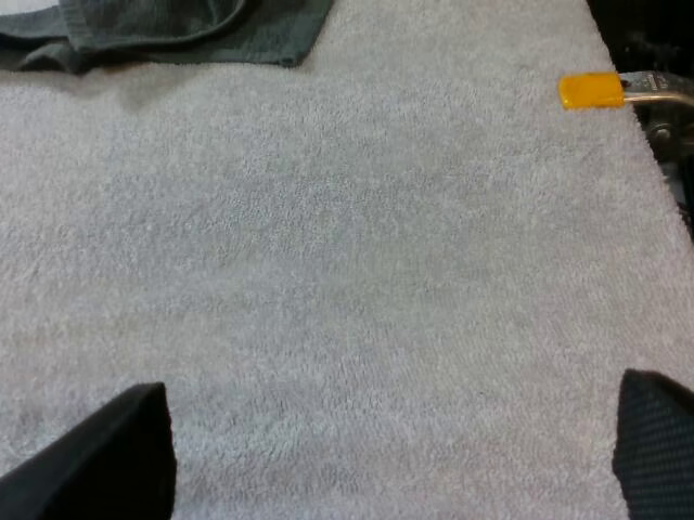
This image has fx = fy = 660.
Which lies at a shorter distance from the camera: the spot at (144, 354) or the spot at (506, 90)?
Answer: The spot at (144, 354) sits closer.
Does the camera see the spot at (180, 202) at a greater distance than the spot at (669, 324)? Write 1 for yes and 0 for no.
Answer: 1
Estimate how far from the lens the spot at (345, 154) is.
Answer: 34.3 cm from the camera.
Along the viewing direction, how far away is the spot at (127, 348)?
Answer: Its depth is about 28.9 cm.
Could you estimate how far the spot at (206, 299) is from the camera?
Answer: Depth: 30.0 cm.
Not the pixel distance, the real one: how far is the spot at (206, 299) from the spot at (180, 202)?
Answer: I get 6.2 cm.
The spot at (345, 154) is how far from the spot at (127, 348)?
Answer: The distance is about 14.4 cm.
